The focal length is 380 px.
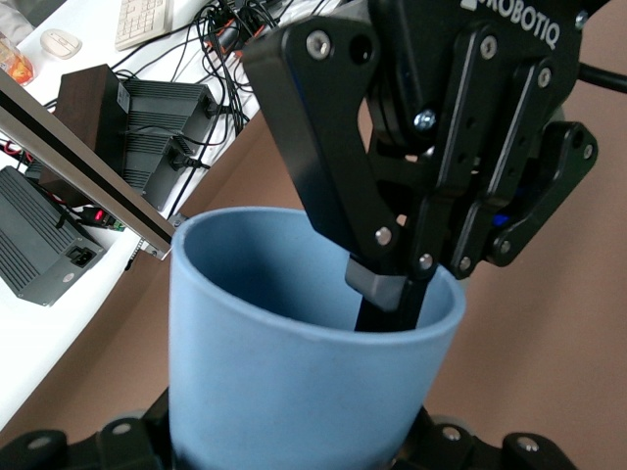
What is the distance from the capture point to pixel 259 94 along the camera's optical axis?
0.093 m

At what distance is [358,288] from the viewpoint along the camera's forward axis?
0.128 meters

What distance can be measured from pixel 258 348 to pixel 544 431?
0.452m

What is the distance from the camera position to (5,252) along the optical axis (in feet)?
1.860

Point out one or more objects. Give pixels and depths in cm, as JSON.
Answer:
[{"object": "cup", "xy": [295, 372], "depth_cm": 9.6}]

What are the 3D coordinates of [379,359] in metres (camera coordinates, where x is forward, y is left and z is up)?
(0.096, -0.016, -0.030)

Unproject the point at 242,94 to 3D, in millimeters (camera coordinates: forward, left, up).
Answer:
(717, 140, 274)

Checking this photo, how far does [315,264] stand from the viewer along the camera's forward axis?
0.149 m

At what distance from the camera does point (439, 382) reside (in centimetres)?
45.2

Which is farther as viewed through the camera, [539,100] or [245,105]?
[245,105]

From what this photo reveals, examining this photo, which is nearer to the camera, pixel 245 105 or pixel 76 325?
pixel 76 325

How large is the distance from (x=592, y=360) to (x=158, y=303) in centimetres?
56.5

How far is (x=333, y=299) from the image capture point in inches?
6.06

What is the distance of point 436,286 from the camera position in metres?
0.127

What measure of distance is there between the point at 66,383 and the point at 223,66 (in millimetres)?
603

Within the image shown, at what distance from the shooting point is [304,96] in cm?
8.1

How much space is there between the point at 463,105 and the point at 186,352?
105 millimetres

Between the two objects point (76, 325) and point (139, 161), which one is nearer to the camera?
point (76, 325)
